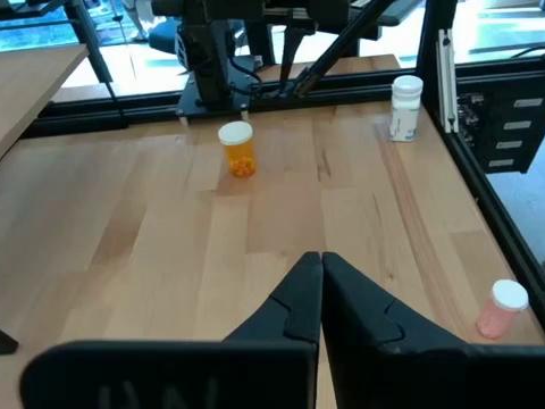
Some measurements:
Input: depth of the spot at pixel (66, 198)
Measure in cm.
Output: About 54.1 centimetres from the camera.
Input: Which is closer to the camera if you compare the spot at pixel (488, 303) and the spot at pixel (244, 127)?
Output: The spot at pixel (488, 303) is closer to the camera.
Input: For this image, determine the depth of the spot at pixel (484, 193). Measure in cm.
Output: 44.9 centimetres.
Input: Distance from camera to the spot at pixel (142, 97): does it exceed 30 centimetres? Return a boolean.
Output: true
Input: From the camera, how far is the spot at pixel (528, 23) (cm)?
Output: The camera is 261.8 centimetres from the spot at pixel (528, 23).
